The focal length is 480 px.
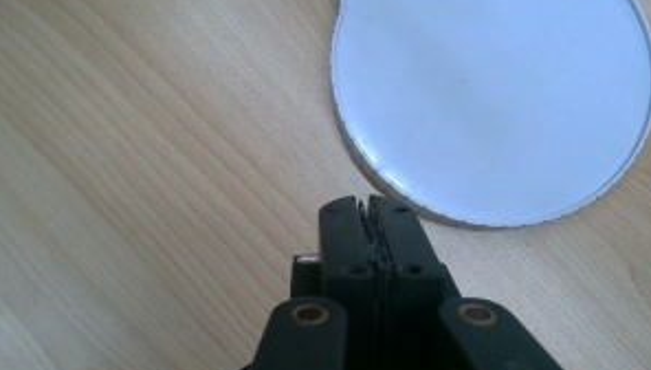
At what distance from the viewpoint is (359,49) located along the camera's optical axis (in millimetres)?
252

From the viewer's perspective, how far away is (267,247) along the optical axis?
0.246m

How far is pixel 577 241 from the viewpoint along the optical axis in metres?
0.246

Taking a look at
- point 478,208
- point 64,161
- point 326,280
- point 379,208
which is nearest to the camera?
point 326,280

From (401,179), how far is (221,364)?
129mm

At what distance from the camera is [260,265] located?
0.802ft

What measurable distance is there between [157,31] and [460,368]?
25.8cm

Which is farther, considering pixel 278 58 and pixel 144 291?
pixel 278 58

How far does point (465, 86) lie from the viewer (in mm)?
250

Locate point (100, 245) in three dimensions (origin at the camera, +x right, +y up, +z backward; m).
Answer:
(-0.118, -0.032, -0.247)

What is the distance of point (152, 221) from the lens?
0.249m

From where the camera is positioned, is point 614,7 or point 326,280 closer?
point 326,280

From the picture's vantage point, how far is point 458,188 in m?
0.238

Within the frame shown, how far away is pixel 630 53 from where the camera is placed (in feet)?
0.829

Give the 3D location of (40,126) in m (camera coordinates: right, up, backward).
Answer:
(-0.155, 0.032, -0.259)

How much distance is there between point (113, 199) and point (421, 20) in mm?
188

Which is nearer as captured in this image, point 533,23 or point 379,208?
point 379,208

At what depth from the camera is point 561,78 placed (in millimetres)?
251

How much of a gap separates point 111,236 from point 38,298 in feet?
0.159

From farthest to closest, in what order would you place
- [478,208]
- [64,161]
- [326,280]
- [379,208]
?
[64,161]
[478,208]
[379,208]
[326,280]

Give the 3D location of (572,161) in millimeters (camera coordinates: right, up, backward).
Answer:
(125, 11, -243)

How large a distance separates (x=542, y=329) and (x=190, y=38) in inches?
9.51

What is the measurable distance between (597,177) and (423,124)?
0.091 metres
